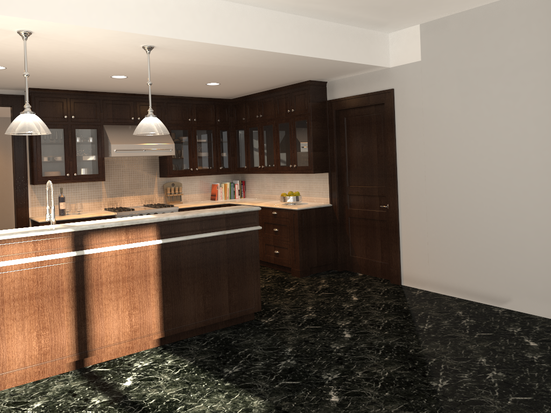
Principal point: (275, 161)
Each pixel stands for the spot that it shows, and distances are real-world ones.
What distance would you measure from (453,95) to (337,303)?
2511 millimetres

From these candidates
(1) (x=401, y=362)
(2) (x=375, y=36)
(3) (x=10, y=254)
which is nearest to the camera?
(3) (x=10, y=254)

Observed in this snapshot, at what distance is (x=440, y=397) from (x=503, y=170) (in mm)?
2439

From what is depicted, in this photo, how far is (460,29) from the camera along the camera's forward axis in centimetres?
493

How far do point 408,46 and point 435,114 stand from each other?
0.88 m

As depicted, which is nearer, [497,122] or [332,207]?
[497,122]

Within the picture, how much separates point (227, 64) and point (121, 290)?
2.57 meters

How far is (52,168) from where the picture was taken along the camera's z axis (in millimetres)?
6262

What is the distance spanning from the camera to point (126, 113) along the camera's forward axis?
688 centimetres

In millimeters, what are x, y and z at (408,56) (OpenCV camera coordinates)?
(1529, -1211, 5455)

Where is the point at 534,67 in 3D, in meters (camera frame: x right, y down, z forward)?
(2.37, -0.86, 4.35)

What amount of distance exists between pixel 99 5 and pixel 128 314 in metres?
2.43

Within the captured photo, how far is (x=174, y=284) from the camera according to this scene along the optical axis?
13.2ft

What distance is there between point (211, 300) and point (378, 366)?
1555mm

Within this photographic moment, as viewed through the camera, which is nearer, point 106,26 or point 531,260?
point 106,26

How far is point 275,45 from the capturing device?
4641 mm

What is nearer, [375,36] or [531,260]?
[531,260]

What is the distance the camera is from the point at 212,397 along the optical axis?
3100mm

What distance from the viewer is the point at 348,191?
638cm

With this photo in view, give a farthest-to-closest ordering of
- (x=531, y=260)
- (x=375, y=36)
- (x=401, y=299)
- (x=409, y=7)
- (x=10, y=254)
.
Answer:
(x=375, y=36), (x=401, y=299), (x=409, y=7), (x=531, y=260), (x=10, y=254)

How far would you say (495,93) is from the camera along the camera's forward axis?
15.3ft

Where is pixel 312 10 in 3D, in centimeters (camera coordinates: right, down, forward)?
(36, -149, 468)

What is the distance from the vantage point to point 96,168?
660cm
